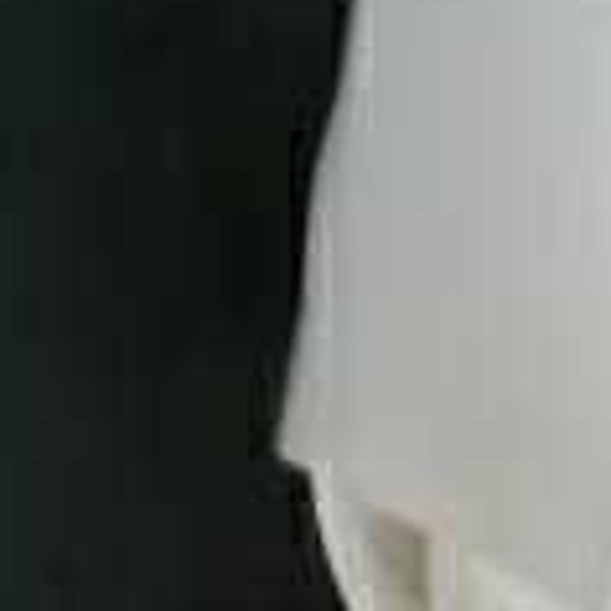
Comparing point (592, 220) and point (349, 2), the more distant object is point (349, 2).
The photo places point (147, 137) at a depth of eighteen centimetres.
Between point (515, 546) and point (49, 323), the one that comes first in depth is point (515, 546).
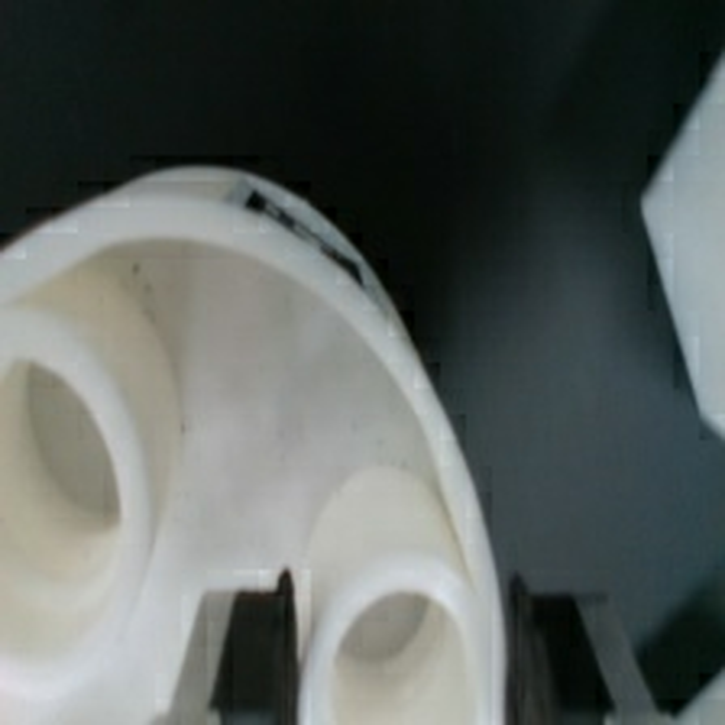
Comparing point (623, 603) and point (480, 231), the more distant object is point (623, 603).
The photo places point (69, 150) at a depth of ten centimetres.
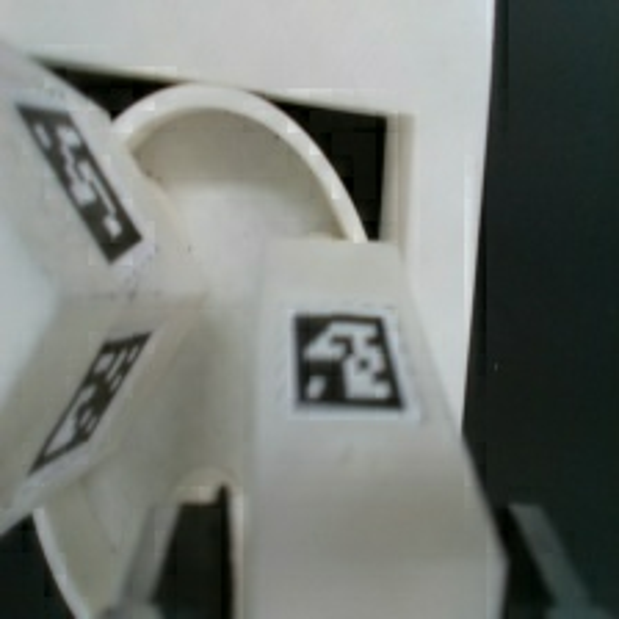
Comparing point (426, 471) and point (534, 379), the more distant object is point (534, 379).
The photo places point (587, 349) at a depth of sixteen centimetres.
